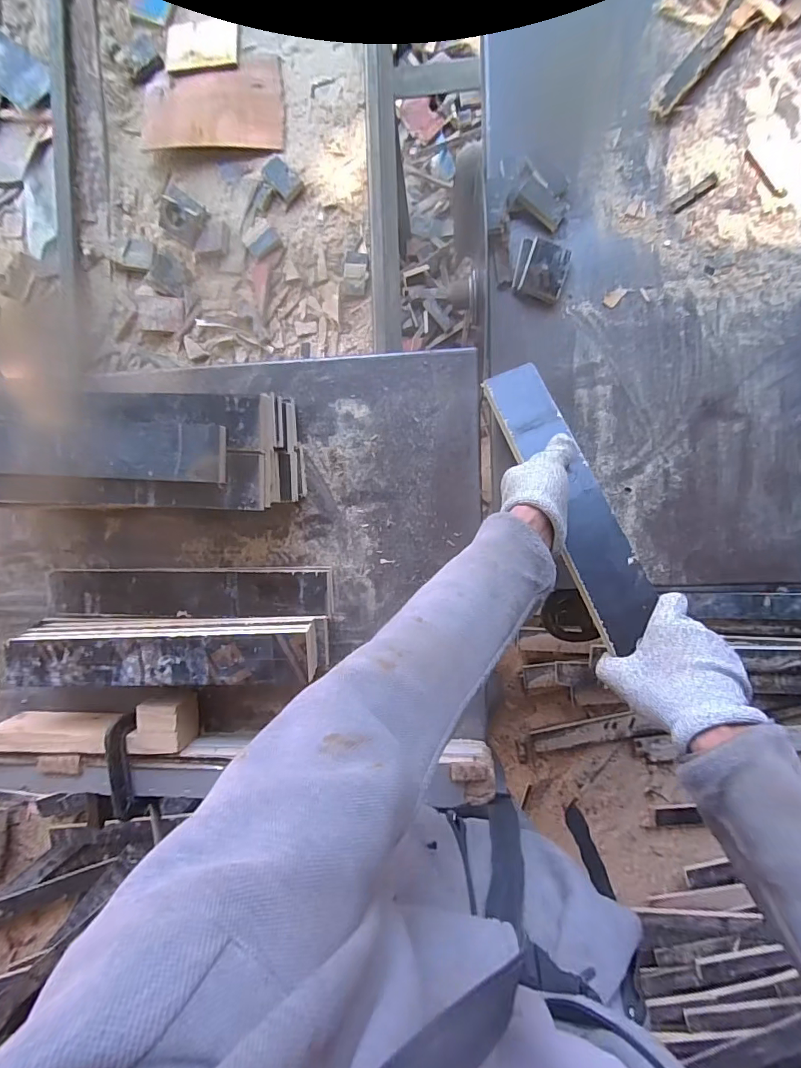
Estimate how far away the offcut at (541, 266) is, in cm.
57.5
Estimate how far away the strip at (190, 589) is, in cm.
63.1
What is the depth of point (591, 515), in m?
0.495
